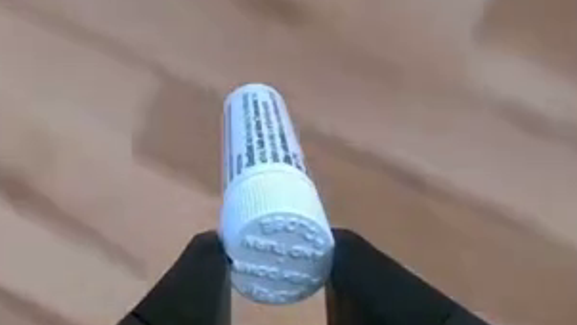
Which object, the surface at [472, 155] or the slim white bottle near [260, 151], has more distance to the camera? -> surface at [472, 155]
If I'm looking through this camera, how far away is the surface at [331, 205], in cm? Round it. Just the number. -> 25
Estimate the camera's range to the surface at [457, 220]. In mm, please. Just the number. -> 249
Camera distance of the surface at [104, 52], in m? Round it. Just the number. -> 0.24
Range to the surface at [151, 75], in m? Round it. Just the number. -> 0.24
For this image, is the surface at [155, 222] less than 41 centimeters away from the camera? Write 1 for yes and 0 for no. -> 1
